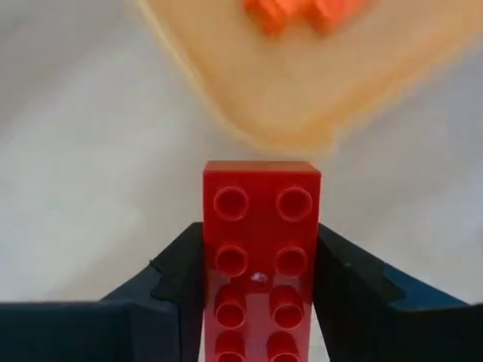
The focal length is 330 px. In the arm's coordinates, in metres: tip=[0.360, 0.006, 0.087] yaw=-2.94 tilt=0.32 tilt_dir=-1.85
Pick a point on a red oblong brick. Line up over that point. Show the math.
Red oblong brick: at (262, 217)
Where the gripper would land: (253, 241)
Offset right in the picture ≈ -0.003 m
Offset up in the picture ≈ 0.012 m
Picture right, in the arm's axes = (cos(yaw), sin(yaw)) = (cos(-2.94), sin(-2.94)) = (-0.980, -0.200)
Picture up, in the arm's axes = (-sin(yaw), cos(yaw)) = (0.200, -0.980)
Move = offset right × picture right + offset up × picture up = -0.003 × (-0.980, -0.200) + 0.012 × (0.200, -0.980) = (0.005, -0.011) m
Target = tip + move = (0.360, 0.006) + (0.005, -0.011) = (0.365, -0.005) m
Length of the move = √(0.005² + (-0.011)²) = 0.012 m
Lined up already (within 0.02 m)? 0.012 < 0.02, so yes
